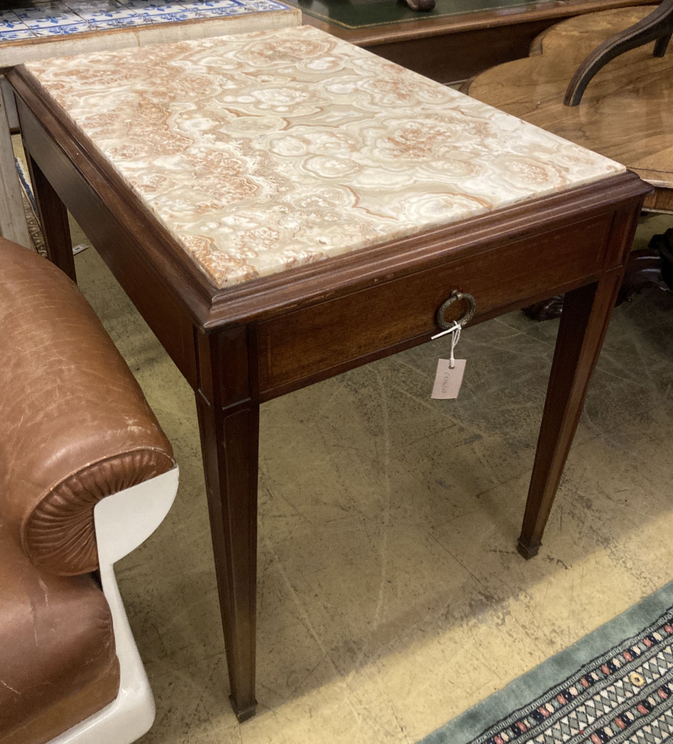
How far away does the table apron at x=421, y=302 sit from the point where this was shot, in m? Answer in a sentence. The distance from the camera to the table apron at x=421, y=302 is 1.42 m.
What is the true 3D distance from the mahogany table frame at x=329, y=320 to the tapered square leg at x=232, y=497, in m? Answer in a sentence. The distance of the mahogany table frame at x=329, y=320 from the tapered square leg at x=232, y=497 is about 0.28 m.
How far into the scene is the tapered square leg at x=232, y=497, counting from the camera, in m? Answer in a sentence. Along the camera's viewing axis, the tapered square leg at x=232, y=497 is 1.43 m out.
